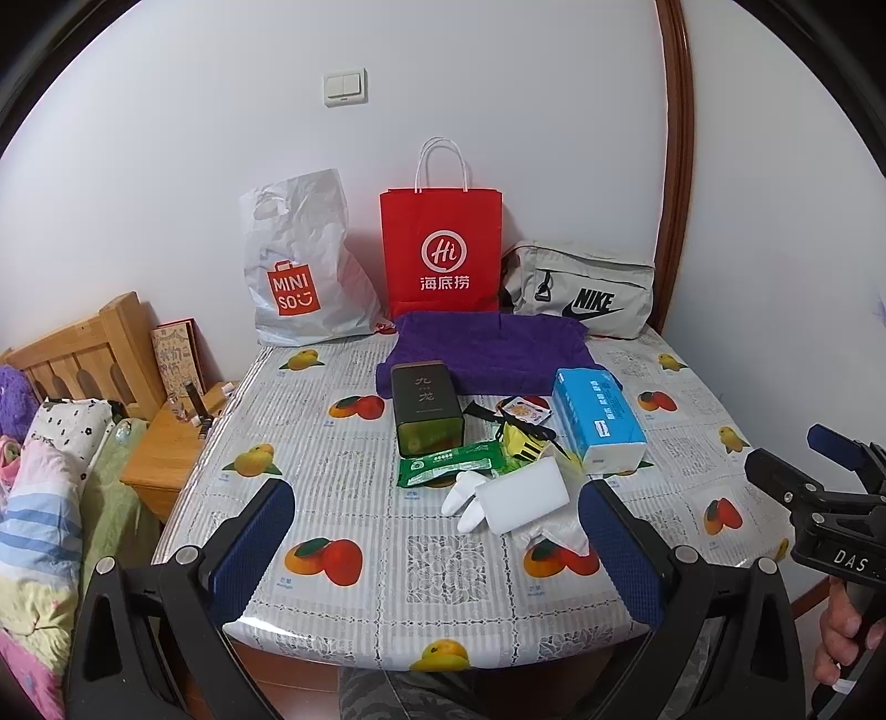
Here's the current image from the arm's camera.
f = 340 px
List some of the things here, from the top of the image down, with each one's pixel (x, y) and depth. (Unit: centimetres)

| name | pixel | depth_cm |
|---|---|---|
| red paper bag | [442, 247] | 60.7 |
| white plastic bag | [304, 285] | 53.6 |
| white Nike bag | [612, 296] | 63.0 |
| purple towel | [483, 353] | 60.4 |
| blue tissue box | [600, 426] | 37.7 |
| green packet | [486, 455] | 38.0 |
| wooden nightstand | [160, 465] | 58.0 |
| white sponge | [510, 501] | 30.1 |
| white plastic bag | [562, 526] | 31.9 |

